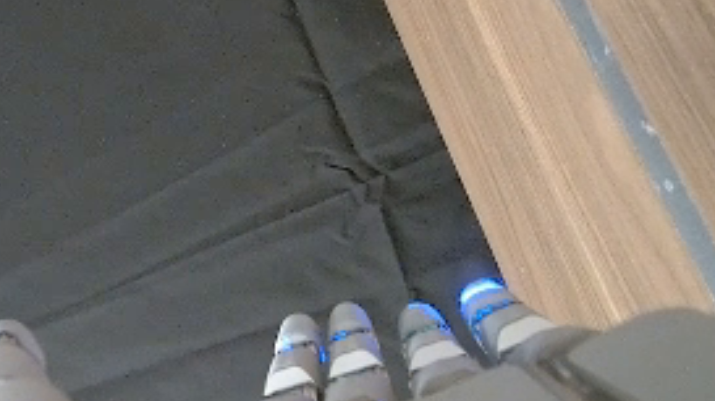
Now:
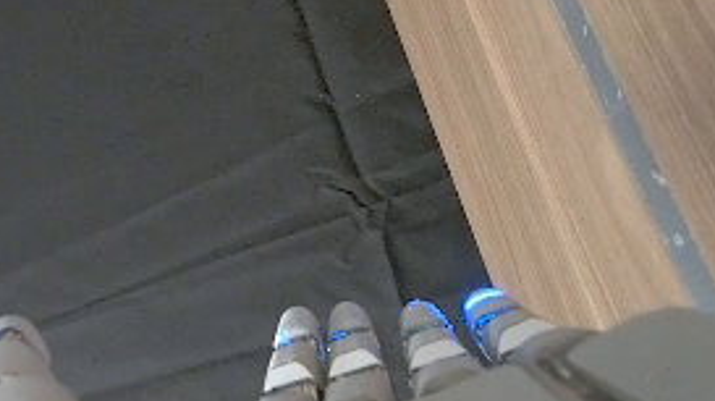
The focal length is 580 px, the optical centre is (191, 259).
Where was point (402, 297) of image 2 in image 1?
[403, 270]
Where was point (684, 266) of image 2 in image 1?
[675, 209]
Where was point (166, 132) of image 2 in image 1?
[162, 120]
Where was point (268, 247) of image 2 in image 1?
[269, 228]
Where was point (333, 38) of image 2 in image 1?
[323, 18]
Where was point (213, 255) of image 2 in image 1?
[215, 239]
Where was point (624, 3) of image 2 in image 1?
out of view
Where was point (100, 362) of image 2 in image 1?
[109, 351]
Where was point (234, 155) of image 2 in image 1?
[231, 140]
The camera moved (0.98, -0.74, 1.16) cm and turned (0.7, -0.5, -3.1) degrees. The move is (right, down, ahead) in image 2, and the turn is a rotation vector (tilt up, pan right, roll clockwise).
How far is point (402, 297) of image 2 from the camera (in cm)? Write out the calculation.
Same point in image 1: (403, 270)
Lens distortion: small
With the camera's turn undone = (403, 270) rotated by (-0.7, 0.5, 3.1) degrees = (408, 289)
Parallax in y = 289 - 297 = -8 px, too small to triangulate
Depth ≈ 58.6 cm
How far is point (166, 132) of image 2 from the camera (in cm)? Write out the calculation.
Same point in image 1: (162, 120)
Lens distortion: small, but non-square pixels can throw off triangulation
Depth ≈ 73.5 cm
